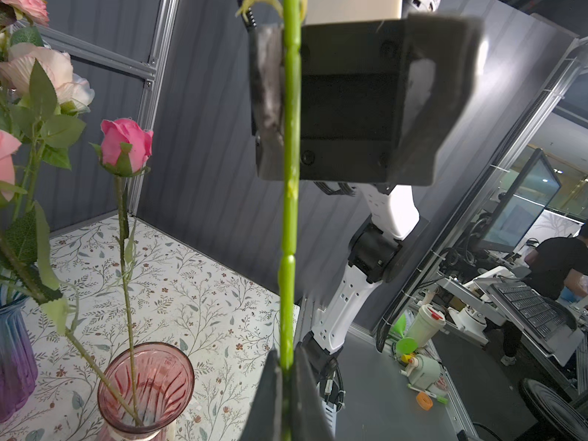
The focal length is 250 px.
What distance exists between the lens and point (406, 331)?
0.963 metres

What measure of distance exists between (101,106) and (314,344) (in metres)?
0.796

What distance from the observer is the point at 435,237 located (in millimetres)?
789

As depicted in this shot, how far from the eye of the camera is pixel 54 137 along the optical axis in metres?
0.288

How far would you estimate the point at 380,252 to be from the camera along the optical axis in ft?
1.445

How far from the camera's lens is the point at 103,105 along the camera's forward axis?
0.664 metres

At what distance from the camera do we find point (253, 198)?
0.842 m

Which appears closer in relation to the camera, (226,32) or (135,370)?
(135,370)

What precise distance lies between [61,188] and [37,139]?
48.5 centimetres

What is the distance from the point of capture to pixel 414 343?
0.883m

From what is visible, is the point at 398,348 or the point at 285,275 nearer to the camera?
the point at 285,275

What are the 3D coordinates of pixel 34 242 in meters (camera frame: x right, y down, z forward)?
(-0.213, 0.017, 0.197)

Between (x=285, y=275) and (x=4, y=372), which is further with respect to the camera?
(x=4, y=372)

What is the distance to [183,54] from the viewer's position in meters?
0.748

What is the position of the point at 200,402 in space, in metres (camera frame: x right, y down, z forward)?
(-0.184, 0.336, 0.485)

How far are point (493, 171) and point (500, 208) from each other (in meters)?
0.167

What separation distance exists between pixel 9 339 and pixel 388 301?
2.982 feet
